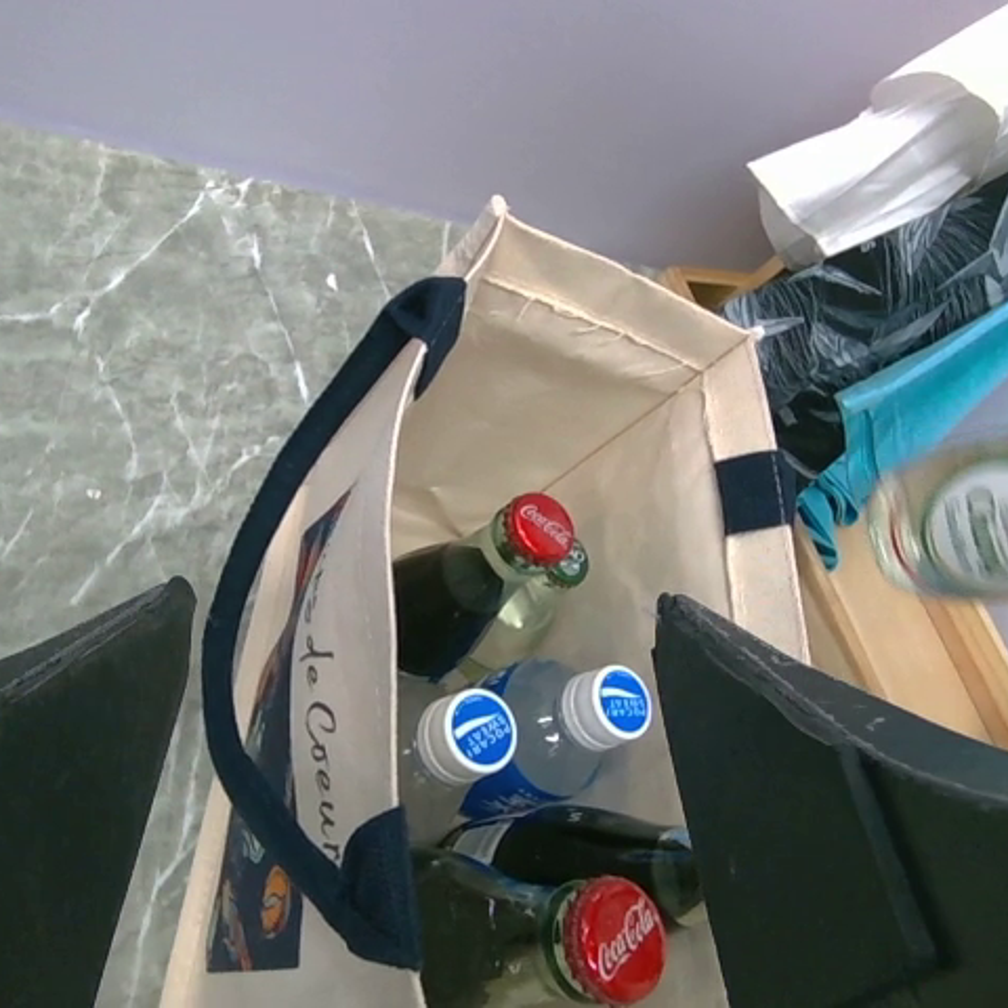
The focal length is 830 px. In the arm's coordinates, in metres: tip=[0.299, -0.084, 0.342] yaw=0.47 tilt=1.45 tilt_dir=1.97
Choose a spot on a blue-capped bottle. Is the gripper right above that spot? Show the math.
Blue-capped bottle: pixel (574, 715)
Where the gripper would land: (114, 851)
Error right in the image ≈ 0.134 m
Error up in the image ≈ 0.037 m
Image right, in the arm's axes = (cos(yaw), sin(yaw)) = (cos(0.47), sin(0.47)) = (0.892, 0.453)
Image up, in the arm's axes = (-sin(yaw), cos(yaw)) = (-0.453, 0.892)
Move = error right · image right + error up · image up = 0.134 · (0.892, 0.453) + 0.037 · (-0.453, 0.892) = (0.103, 0.094) m
Target = tip + move = (0.299, -0.084) + (0.103, 0.094) = (0.402, 0.010) m
Distance to move = √(0.103² + 0.094²) = 0.139 m
Lined up (within 0.02 m)? 0.139 ≥ 0.02, so no
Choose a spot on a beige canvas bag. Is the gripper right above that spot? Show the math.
Beige canvas bag: pixel (528, 368)
Where the gripper would land: (114, 851)
Error right in the image ≈ 0.118 m
Error up in the image ≈ 0.207 m
Image right, in the arm's axes = (cos(yaw), sin(yaw)) = (cos(0.47), sin(0.47)) = (0.892, 0.453)
Image up, in the arm's axes = (-sin(yaw), cos(yaw)) = (-0.453, 0.892)
Move = error right · image right + error up · image up = 0.118 · (0.892, 0.453) + 0.207 · (-0.453, 0.892) = (0.011, 0.238) m
Target = tip + move = (0.299, -0.084) + (0.011, 0.238) = (0.310, 0.154) m
Distance to move = √(0.011² + 0.238²) = 0.238 m
Lined up (within 0.02 m)? 0.238 ≥ 0.02, so no
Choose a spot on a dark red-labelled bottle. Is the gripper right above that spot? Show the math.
Dark red-labelled bottle: pixel (452, 586)
Where the gripper would land: (114, 851)
Error right in the image ≈ 0.080 m
Error up in the image ≈ 0.080 m
Image right, in the arm's axes = (cos(yaw), sin(yaw)) = (cos(0.47), sin(0.47)) = (0.892, 0.453)
Image up, in the arm's axes = (-sin(yaw), cos(yaw)) = (-0.453, 0.892)
Move = error right · image right + error up · image up = 0.080 · (0.892, 0.453) + 0.080 · (-0.453, 0.892) = (0.035, 0.108) m
Target = tip + move = (0.299, -0.084) + (0.035, 0.108) = (0.334, 0.024) m
Distance to move = √(0.035² + 0.108²) = 0.114 m
Lined up (within 0.02 m)? 0.114 ≥ 0.02, so no
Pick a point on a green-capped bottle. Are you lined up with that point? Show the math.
Green-capped bottle: pixel (998, 515)
Where the gripper would land: (114, 851)
Error right in the image ≈ 0.247 m
Error up in the image ≈ 0.099 m
Image right, in the arm's axes = (cos(yaw), sin(yaw)) = (cos(0.47), sin(0.47)) = (0.892, 0.453)
Image up, in the arm's axes = (-sin(yaw), cos(yaw)) = (-0.453, 0.892)
Move = error right · image right + error up · image up = 0.247 · (0.892, 0.453) + 0.099 · (-0.453, 0.892) = (0.175, 0.200) m
Target = tip + move = (0.299, -0.084) + (0.175, 0.200) = (0.474, 0.116) m
Distance to move = √(0.175² + 0.200²) = 0.266 m
Lined up (within 0.02 m)? 0.266 ≥ 0.02, so no
